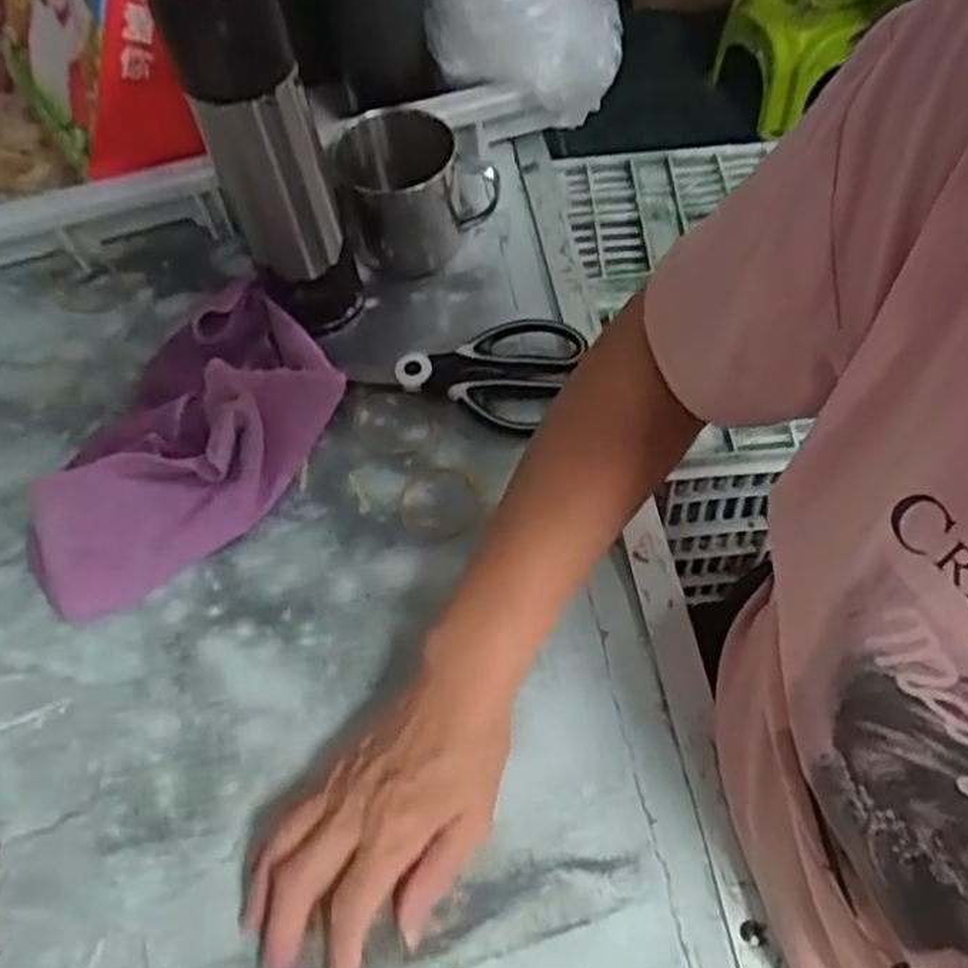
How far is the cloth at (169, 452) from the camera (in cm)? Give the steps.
Opposite edges: (48, 600), (311, 336)
Real size ≈ 23.2 cm
Apparent size = √((311 − 48)² + (600 − 336)²) = 373 px
Focal length ≈ 860 px
Distance = focal length × real size / apparent size = 860 × 23.2 / 373 = 53.5 cm
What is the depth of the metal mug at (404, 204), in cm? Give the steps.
Opposite edges: (331, 144), (456, 254)
Real size ≈ 11.8 cm
Apparent size = √((456 − 331)² + (254 − 144)²) = 167 px
Distance = focal length × real size / apparent size = 860 × 11.8 / 167 = 60.8 cm
